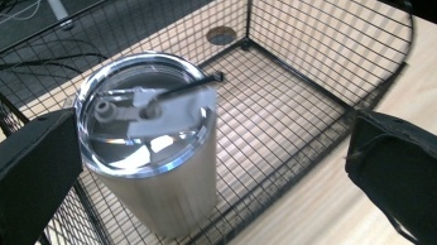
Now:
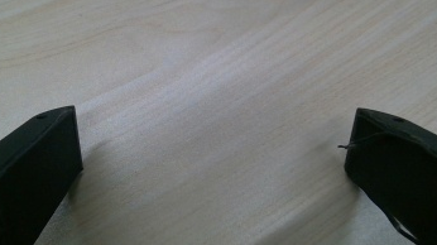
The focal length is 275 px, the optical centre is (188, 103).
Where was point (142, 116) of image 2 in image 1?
out of view
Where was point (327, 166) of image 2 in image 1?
out of view
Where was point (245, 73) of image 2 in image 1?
out of view
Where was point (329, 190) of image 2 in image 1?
out of view
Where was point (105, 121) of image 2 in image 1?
out of view
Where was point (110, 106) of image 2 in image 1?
out of view
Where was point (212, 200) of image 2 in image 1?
out of view
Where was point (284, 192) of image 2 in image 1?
out of view
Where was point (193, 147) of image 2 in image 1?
out of view
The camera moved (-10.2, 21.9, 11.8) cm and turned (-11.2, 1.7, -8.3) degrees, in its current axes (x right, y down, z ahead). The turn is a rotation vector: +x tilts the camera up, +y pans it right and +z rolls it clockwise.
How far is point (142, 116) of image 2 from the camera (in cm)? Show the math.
Match in image 1: out of view, so can't triangulate
Depth by eye ≈ 11.0 cm
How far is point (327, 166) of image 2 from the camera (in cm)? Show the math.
Match in image 1: out of view, so can't triangulate
Depth by eye ≈ 10.2 cm
